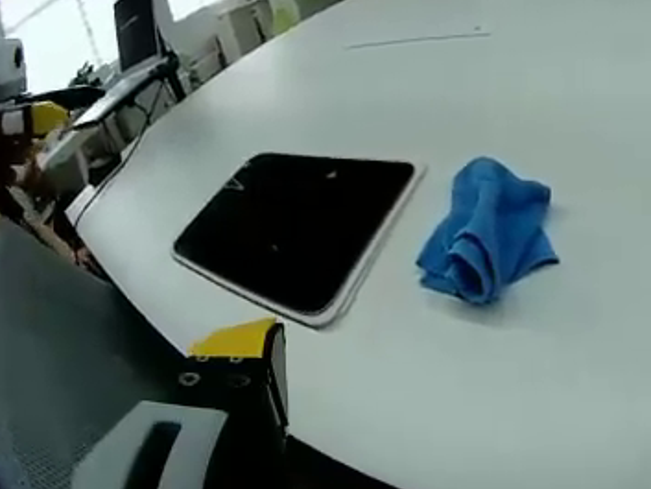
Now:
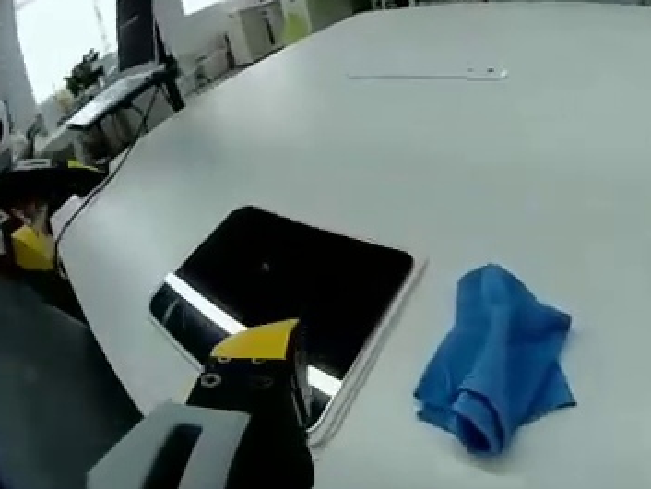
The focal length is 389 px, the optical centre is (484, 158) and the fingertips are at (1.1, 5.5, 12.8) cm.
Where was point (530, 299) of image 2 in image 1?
[513, 178]
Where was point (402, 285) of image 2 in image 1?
[405, 188]
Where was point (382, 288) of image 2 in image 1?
[386, 194]
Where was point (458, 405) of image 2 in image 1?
[454, 249]
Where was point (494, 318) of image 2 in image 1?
[482, 189]
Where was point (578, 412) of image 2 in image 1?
[563, 272]
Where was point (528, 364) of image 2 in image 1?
[514, 229]
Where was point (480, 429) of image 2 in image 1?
[473, 266]
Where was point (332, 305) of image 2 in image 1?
[341, 214]
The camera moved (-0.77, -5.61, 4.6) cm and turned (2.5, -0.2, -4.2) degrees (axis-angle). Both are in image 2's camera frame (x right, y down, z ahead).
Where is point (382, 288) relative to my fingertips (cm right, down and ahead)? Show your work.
Match in image 1: (386, 194)
Lens distortion: too large to triangulate
Depth by eye ≈ 24.9 cm
Right of the camera ≈ -7.0 cm
Down from the camera ≈ 9.0 cm
From the fingertips = (right, down, depth) − fingertips = (-7.0, 9.0, 24.9) − (1.1, 5.5, 12.8) = (-8.1, 3.5, 12.1) cm
If I closed now, would that point be between the fingertips? no
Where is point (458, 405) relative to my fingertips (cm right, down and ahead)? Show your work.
Match in image 1: (454, 249)
Lens distortion: too large to triangulate
Depth by eye ≈ 14.9 cm
Right of the camera ≈ -1.2 cm
Down from the camera ≈ 11.1 cm
From the fingertips = (right, down, depth) − fingertips = (-1.2, 11.1, 14.9) − (1.1, 5.5, 12.8) = (-2.3, 5.6, 2.1) cm
If I closed now, would that point be between the fingertips? no
